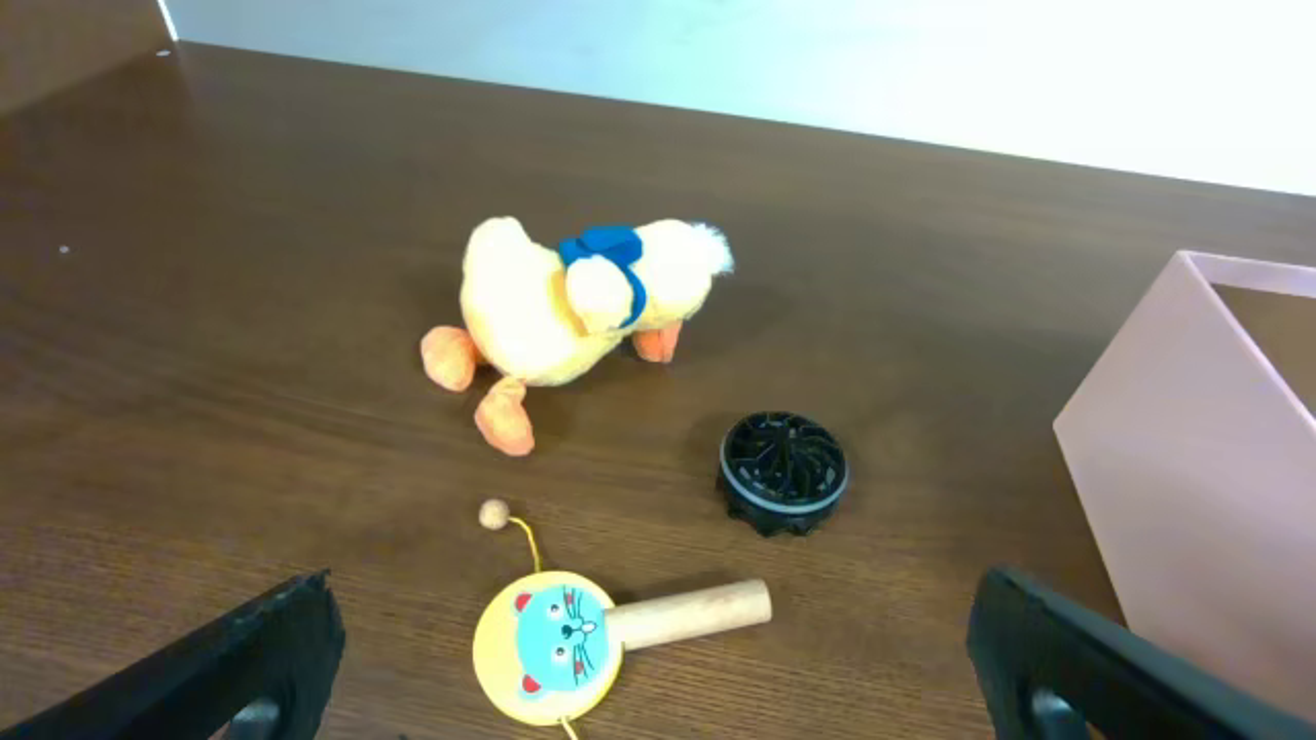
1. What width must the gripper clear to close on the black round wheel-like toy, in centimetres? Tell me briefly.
It's about 5.1 cm across.
